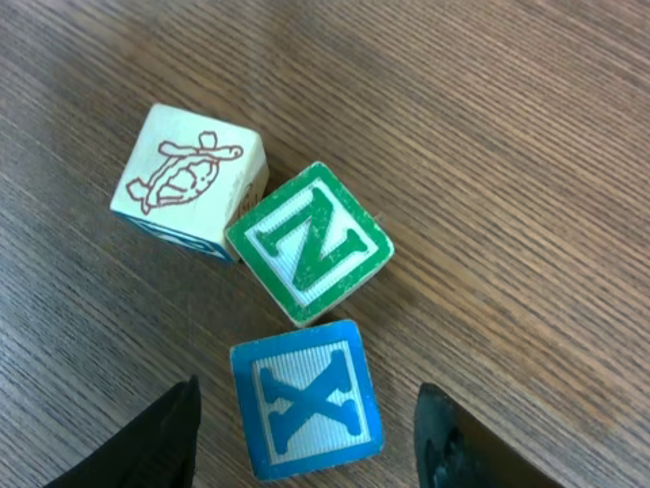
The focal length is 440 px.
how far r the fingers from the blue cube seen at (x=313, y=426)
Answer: 0.005 m
